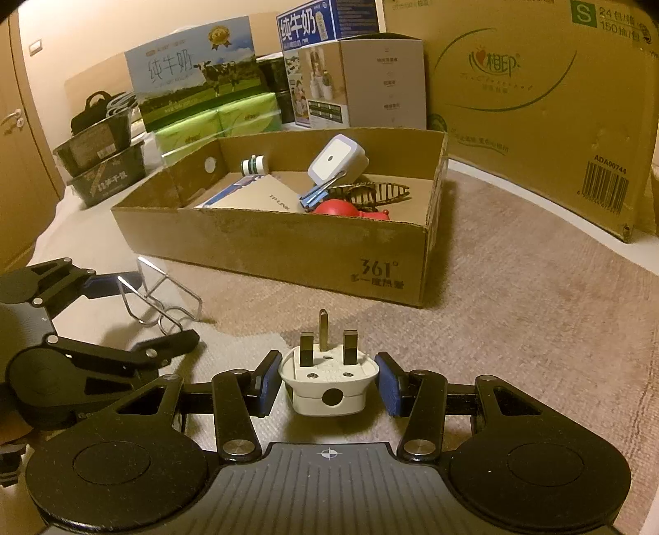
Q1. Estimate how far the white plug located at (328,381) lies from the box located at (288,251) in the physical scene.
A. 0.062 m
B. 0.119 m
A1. B

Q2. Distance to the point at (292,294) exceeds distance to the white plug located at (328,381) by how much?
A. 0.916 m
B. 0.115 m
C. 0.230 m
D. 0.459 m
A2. B

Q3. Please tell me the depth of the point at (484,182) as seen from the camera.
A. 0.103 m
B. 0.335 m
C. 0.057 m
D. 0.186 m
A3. B

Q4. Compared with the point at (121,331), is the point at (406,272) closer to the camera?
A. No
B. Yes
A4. B

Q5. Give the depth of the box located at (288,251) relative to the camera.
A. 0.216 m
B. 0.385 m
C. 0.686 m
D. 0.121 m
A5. A

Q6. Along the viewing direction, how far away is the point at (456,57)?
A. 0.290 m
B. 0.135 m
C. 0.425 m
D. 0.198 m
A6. A

